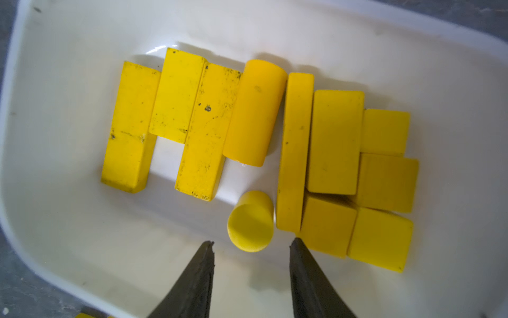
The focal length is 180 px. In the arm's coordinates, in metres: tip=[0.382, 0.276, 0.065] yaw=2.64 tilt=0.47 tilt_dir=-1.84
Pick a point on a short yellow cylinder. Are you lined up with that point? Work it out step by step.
Short yellow cylinder: pixel (250, 222)
Going straight down, the gripper lands at: (253, 239)
Offset right in the image ≈ -0.003 m
Offset up in the image ≈ 0.010 m
Image right, in the arm's axes = (cos(yaw), sin(yaw)) = (cos(2.64), sin(2.64)) = (-0.877, 0.481)
Image up, in the arm's axes = (-sin(yaw), cos(yaw)) = (-0.481, -0.877)
Move = offset right × image right + offset up × image up = -0.003 × (-0.877, 0.481) + 0.010 × (-0.481, -0.877) = (-0.002, -0.010) m
Goal = tip + move = (0.382, 0.276) + (-0.002, -0.010) = (0.380, 0.266) m
Length of the move = √((-0.002)² + (-0.010)²) = 0.010 m
Lined up (within 0.02 m)? 0.010 < 0.02, so yes
